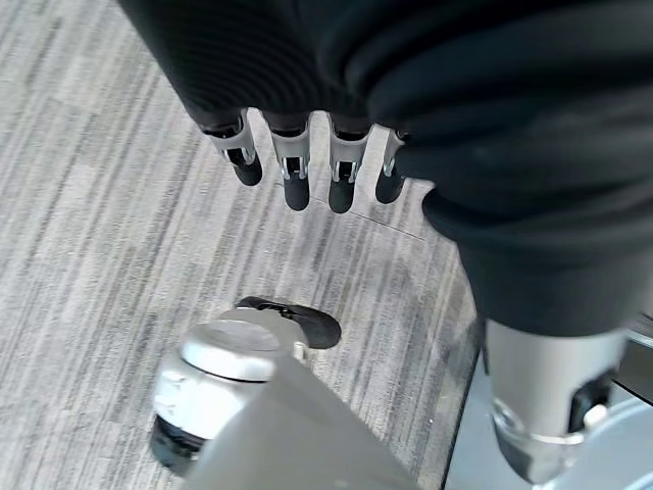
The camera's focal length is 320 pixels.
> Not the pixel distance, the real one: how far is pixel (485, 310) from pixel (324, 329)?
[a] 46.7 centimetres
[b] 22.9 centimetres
a
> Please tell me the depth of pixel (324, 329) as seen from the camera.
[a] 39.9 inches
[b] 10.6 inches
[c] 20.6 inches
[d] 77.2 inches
c
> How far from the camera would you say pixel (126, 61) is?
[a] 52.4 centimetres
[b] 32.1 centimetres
a
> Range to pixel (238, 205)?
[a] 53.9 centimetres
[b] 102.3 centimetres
a
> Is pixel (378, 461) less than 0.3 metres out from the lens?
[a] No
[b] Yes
b
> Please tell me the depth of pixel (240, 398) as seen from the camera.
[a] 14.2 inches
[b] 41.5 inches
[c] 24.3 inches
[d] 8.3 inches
d
